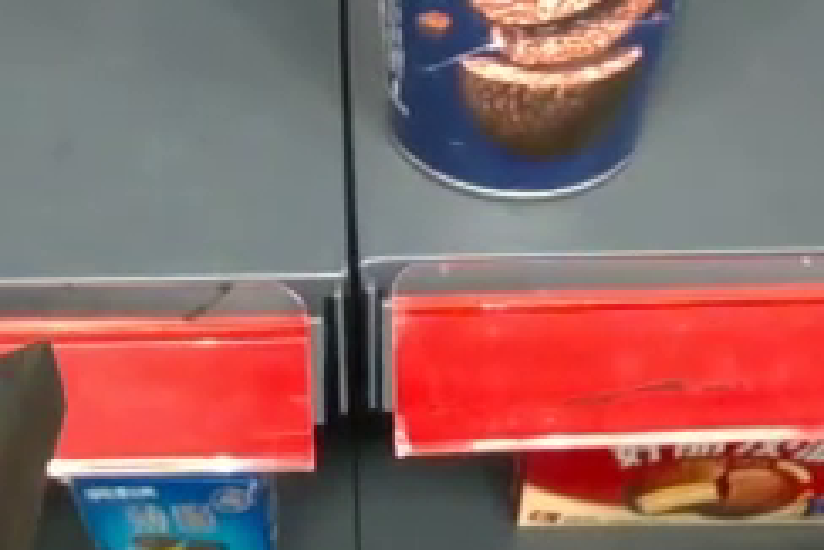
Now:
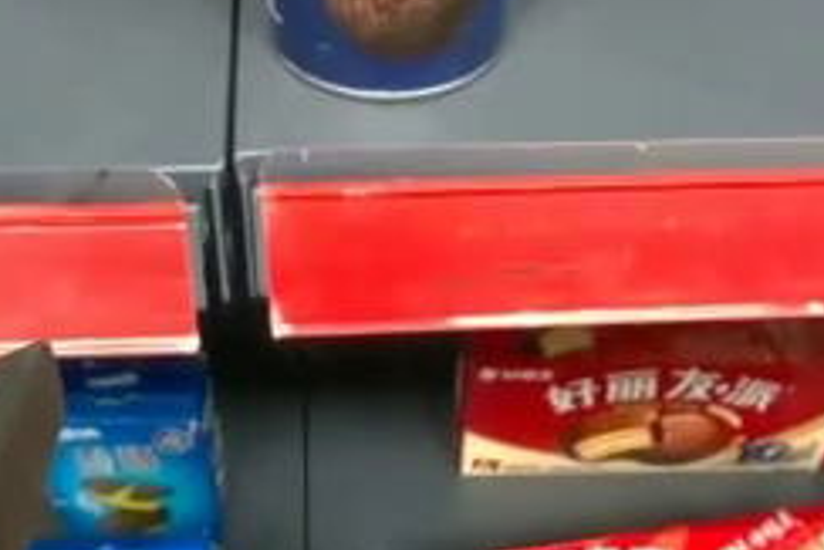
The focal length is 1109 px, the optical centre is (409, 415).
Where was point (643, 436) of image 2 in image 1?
[708, 491]
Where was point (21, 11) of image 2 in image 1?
[120, 93]
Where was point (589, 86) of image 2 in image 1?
[734, 185]
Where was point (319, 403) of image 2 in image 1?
[371, 457]
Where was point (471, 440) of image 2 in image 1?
[530, 492]
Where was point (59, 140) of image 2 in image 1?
[170, 243]
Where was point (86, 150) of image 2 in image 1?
[200, 255]
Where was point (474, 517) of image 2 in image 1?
out of view
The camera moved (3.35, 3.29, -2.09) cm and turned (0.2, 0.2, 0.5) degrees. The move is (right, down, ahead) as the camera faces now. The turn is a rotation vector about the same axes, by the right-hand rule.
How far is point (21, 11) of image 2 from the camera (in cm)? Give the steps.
In image 1: (120, 93)
Lens distortion: small
With the camera's turn undone = (120, 93) rotated by (-0.2, -0.2, -0.5) degrees = (113, 99)
Shift in x = 113 − 21 = 92 px
Pixels from centre = 113 − 409 = -296 px
Depth = (focal length × move right − pixels from centre × move ahead) ÷ shift = (1109 × 3.35 − (-296) × (-2.09)) ÷ 92 = (3715.15 − 618.64) ÷ 92 = 3096.51 ÷ 92 = 33.7 cm
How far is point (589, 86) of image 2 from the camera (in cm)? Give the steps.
In image 1: (734, 185)
Lens distortion: small
With the camera's turn undone = (734, 185) rotated by (-0.2, -0.2, -0.5) degrees = (728, 186)
Shift in x = 728 − 589 = 139 px
Pixels from centre = 728 − 409 = 319 px
Depth = (focal length × move right − pixels from centre × move ahead) ÷ shift = (1109 × 3.35 − 319 × (-2.09)) ÷ 139 = (3715.15 − (-666.71)) ÷ 139 = 4381.86 ÷ 139 = 31.5 cm
